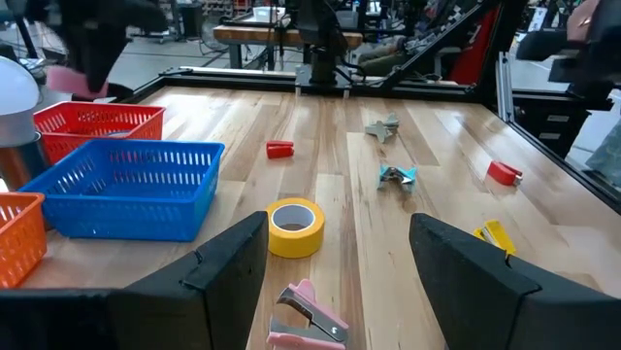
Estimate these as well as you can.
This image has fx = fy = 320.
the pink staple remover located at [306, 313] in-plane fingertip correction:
0.02 meters left / 0.12 meters down
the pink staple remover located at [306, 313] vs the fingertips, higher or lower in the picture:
lower
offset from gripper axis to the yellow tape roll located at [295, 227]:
0.03 meters left / 0.10 meters down
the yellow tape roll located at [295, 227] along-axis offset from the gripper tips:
0.19 meters
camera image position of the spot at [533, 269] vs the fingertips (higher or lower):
lower
